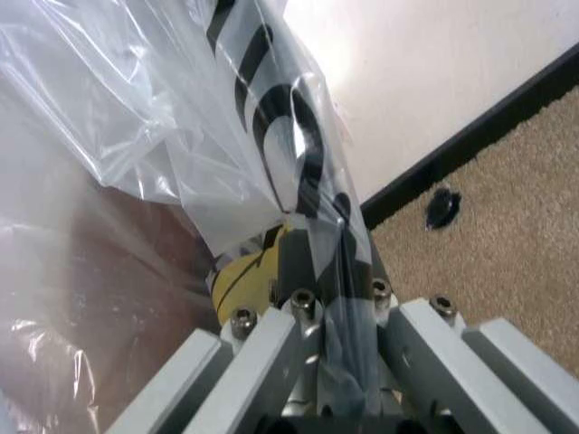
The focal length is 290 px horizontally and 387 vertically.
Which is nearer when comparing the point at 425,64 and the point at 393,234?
the point at 425,64

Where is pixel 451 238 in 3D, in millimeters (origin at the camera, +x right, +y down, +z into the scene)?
(242, 21, 429)

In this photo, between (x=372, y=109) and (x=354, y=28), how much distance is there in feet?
0.29

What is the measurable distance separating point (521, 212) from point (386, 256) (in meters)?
0.18

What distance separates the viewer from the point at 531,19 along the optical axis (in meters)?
0.36

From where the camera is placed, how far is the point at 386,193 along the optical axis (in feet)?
1.59

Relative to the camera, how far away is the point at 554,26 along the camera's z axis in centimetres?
36.5

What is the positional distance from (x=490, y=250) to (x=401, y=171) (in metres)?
0.15

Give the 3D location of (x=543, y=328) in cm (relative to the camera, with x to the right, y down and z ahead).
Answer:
(28.5, 9.1, 32.3)

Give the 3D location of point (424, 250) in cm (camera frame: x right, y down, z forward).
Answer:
(21.1, 3.5, 44.8)

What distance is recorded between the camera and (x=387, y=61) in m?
0.37

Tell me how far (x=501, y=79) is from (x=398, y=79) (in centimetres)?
14.8

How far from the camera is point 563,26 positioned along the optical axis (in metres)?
0.37

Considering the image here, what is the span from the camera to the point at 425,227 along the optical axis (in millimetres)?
462

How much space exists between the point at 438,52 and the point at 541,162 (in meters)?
0.18

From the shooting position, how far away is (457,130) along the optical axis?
435mm

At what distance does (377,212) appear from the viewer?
50.1 cm

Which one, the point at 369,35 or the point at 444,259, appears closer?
the point at 369,35

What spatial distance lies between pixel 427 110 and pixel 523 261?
0.622 feet

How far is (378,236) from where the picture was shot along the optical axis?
508 millimetres
